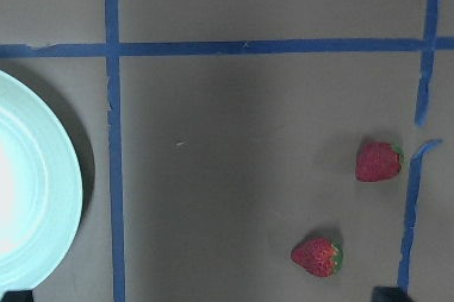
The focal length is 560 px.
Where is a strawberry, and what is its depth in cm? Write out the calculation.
Position in the image: (319, 256)
Edge pixels: (298, 245), (340, 267)
Size in the image = sqrt((340 - 298)^2 + (267 - 245)^2) = 47 px
True size: about 3.7 cm
Distance from the camera = focal length * true size / size in the image = 560 * 3.7 / 47 = 44.1 cm
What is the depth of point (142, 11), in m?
0.415
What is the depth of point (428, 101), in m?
0.437
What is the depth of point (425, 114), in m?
0.439
